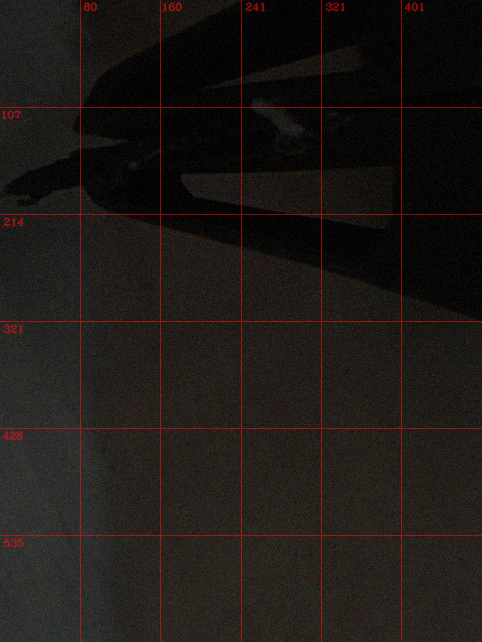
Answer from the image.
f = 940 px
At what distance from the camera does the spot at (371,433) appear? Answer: The camera is separated from the spot at (371,433) by 0.38 metres.
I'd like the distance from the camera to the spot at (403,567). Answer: The spot at (403,567) sits 0.40 metres from the camera.
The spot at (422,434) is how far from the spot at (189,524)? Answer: A string stretched from the spot at (189,524) to the spot at (422,434) would measure 0.18 metres.
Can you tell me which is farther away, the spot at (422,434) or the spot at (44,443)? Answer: Out of the spot at (422,434) and the spot at (44,443), the one further from the camera is the spot at (422,434).
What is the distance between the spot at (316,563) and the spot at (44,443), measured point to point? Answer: The 3D distance between the spot at (316,563) and the spot at (44,443) comes to 0.16 metres.
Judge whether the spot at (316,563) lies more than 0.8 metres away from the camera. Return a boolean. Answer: false
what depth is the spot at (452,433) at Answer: From where the picture was taken, the spot at (452,433) is about 0.45 metres away.
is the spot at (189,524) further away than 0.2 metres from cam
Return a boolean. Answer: true
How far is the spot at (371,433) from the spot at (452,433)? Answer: A straight line from the spot at (371,433) to the spot at (452,433) would be 0.09 metres long.
